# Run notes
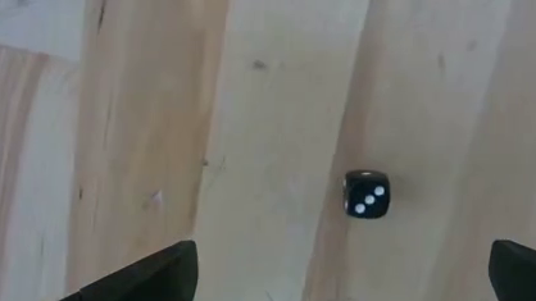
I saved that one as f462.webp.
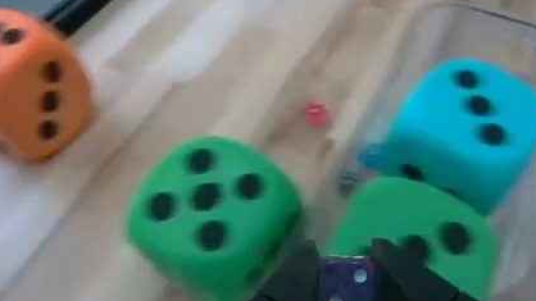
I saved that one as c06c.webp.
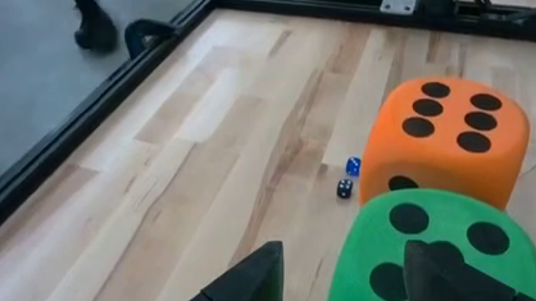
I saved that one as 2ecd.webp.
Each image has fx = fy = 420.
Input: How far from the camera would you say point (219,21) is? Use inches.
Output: 27.6in from the camera.
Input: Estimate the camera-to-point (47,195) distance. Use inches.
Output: Depth: 17.2in.
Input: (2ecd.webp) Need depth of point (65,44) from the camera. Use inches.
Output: Roughly 110.3in from the viewpoint.
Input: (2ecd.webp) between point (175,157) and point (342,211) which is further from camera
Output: Point (175,157) is the more distant one.
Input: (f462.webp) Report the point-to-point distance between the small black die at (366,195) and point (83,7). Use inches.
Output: Somewhere around 4.2in.
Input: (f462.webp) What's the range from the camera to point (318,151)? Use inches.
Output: The depth is 5.6in.
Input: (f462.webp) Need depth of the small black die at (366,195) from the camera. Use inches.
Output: About 5.2in from the camera.
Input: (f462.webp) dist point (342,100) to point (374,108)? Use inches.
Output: Looks like 0.4in.
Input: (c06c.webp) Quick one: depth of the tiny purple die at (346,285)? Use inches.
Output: Its depth is about 3.7in.
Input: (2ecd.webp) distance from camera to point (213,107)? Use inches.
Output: About 20.8in.
